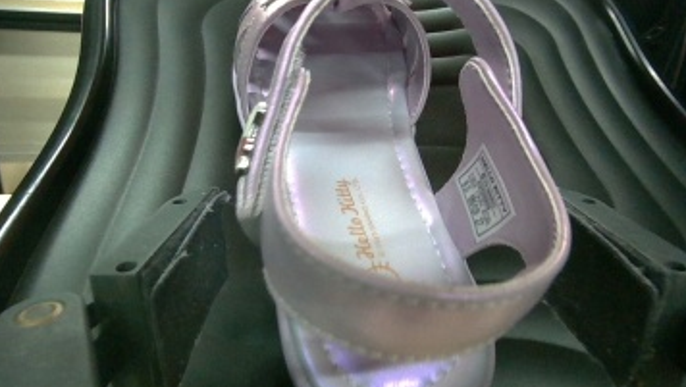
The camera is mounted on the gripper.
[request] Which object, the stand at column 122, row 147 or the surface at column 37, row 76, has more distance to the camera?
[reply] My answer is the surface at column 37, row 76.
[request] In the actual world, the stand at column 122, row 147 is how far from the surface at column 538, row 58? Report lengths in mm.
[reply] Around 201 millimetres.
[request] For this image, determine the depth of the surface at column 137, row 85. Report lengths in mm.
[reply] The camera is 171 millimetres from the surface at column 137, row 85.
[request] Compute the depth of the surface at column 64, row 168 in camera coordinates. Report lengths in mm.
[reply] 137 millimetres or so.
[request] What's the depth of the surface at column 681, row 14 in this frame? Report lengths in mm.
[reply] 728 millimetres or so.
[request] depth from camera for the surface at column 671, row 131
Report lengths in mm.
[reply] I'd estimate 188 millimetres.
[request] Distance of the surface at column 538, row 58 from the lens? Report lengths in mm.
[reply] 216 millimetres, roughly.
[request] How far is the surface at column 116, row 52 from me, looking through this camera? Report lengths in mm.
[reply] Approximately 178 millimetres.
